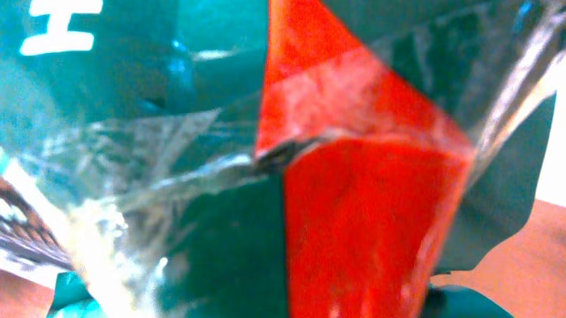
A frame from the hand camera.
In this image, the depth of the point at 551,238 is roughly 59.3 centimeters.
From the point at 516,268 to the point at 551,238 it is 11.8 centimeters.
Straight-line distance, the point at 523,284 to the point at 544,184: 22.7 centimeters.
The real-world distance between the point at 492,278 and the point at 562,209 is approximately 25.8 centimeters.
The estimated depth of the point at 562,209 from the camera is 62.6 centimeters.
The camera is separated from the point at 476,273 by 54.7 centimeters.
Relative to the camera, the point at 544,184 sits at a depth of 61.6 centimeters.
